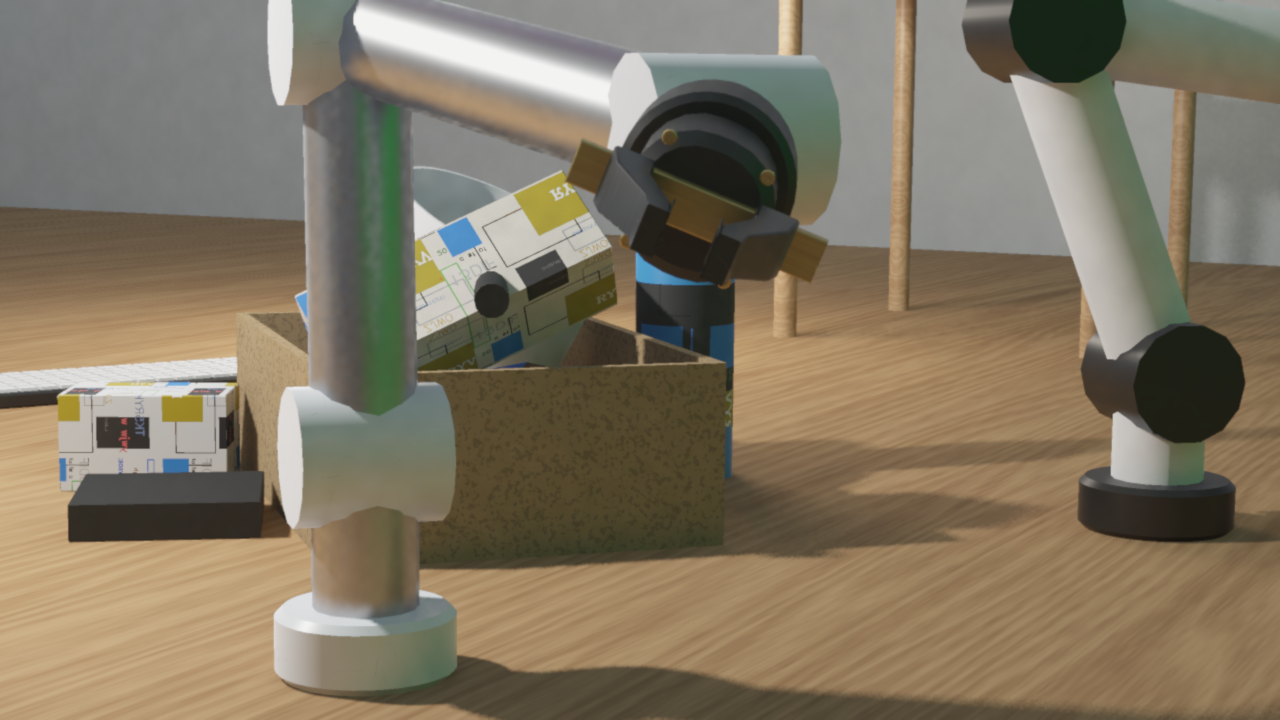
### Which has more distance from the camera: the box at (167, 506) or the surface at (721, 338)?
surface at (721, 338)

### Let me know the depth of the surface at (737, 454). Give it in centimetres.
174

### How far does the surface at (400, 353) lie from the point of view of this shot, in centimetres?
104

### Determine the distance from the surface at (737, 454) to the box at (167, 506). Give it in centimetres.
53

